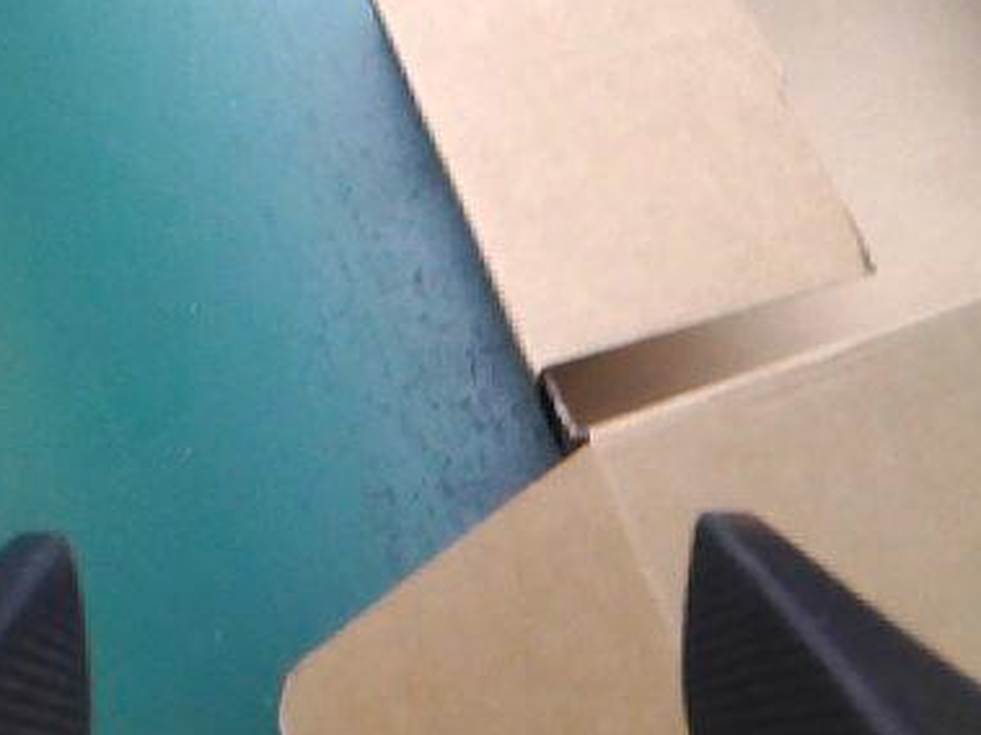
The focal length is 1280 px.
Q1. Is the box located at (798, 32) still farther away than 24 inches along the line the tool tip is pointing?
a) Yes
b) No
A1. b)

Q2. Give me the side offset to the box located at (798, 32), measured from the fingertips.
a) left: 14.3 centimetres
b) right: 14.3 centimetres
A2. b)

